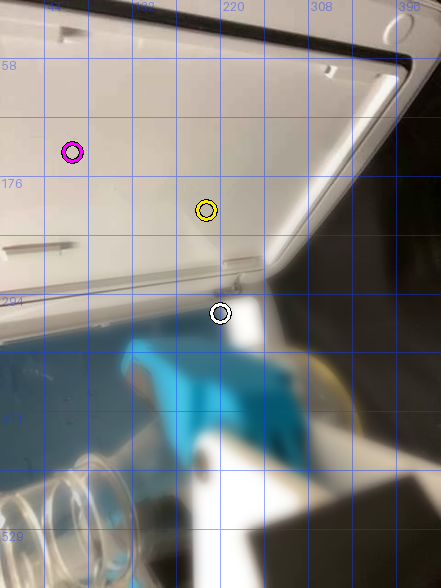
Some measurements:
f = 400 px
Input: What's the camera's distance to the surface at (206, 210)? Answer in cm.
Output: 29.7 centimetres
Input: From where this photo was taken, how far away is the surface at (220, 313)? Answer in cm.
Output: 50.7 centimetres
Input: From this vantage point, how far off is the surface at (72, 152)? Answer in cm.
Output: 21.4 centimetres
